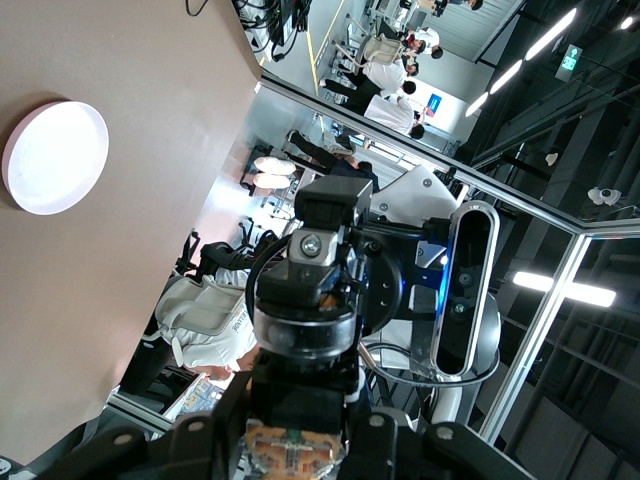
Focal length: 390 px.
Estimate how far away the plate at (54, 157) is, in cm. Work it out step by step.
True size ≈ 18.2 cm
Opposite edges: (14, 197), (98, 113)
Apparent size = √((98 - 14)² + (197 - 113)²) = 119 px
Depth = focal length · true size / apparent size = 390 · 18.2 / 119 = 59.6 cm
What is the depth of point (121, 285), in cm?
100.7
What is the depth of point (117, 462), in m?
0.100
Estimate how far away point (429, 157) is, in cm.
116.9
